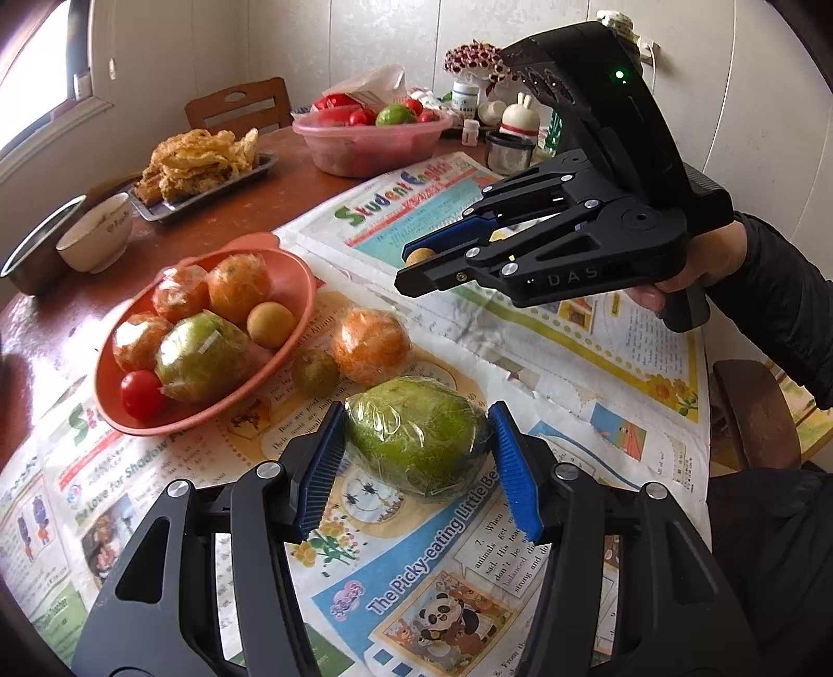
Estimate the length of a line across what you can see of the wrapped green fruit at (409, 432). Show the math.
True size ≈ 5.3 cm
Edge pixels: (344, 409), (484, 459)
Size in pixels = √((484 - 344)² + (459 - 409)²) = 149 px
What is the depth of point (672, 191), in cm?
8.9
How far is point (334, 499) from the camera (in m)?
0.121
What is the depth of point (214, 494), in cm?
6.9
